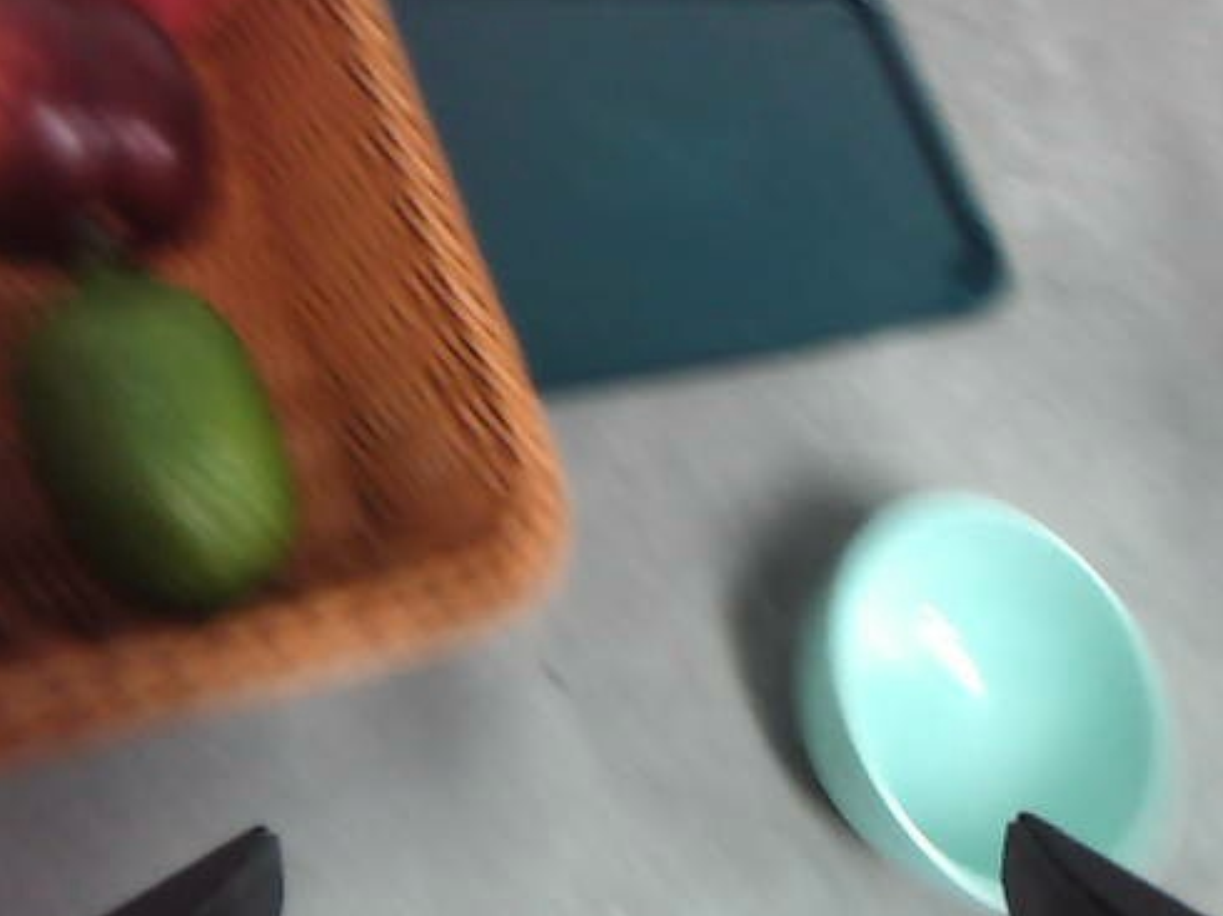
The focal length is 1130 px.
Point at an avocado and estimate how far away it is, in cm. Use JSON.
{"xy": [163, 435], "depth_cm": 24.6}
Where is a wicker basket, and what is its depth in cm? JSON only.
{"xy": [433, 355], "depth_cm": 29.9}
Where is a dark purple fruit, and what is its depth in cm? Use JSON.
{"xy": [68, 143], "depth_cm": 26.1}
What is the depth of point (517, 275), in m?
0.378
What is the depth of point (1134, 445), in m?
0.484
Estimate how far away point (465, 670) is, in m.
0.327
